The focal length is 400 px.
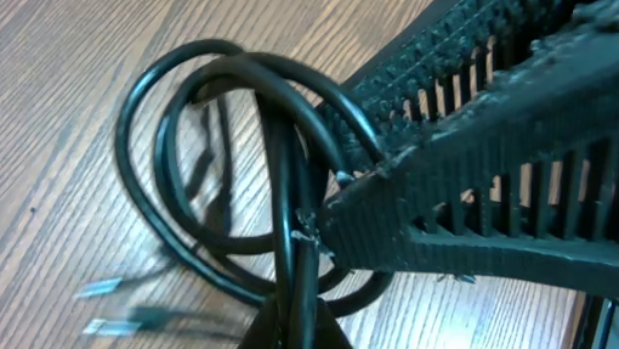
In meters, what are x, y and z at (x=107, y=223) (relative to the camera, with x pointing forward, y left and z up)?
(0.310, 0.161, -0.039)

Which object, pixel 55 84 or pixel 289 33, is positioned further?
pixel 289 33

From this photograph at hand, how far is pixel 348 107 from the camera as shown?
0.087 metres

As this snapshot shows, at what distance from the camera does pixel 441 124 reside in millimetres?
62

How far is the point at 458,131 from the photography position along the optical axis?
59 mm

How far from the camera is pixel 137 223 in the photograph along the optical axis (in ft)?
1.034

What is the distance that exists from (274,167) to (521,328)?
0.372 metres

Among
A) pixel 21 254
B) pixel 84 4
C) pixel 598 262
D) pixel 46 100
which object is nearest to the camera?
pixel 598 262

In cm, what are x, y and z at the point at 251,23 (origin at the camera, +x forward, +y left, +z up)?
(38.3, 5.6, 14.7)

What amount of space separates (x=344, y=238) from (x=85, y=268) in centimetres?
29.5

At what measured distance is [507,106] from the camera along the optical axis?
5.6cm

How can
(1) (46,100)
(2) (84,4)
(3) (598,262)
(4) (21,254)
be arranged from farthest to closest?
(2) (84,4) > (1) (46,100) > (4) (21,254) > (3) (598,262)

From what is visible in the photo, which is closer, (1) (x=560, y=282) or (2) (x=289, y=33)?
(1) (x=560, y=282)

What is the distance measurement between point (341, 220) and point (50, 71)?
1.178ft

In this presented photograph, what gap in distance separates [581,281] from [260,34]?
0.362 metres

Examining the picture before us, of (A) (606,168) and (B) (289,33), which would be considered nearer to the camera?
(A) (606,168)

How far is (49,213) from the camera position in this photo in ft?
0.994

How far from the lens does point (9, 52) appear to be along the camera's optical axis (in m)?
0.328

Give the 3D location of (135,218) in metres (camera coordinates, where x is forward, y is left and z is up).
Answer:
(0.316, 0.141, -0.035)

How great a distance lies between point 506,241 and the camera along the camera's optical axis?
70 millimetres

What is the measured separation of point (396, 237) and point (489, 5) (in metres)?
0.058

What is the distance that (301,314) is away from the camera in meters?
0.074
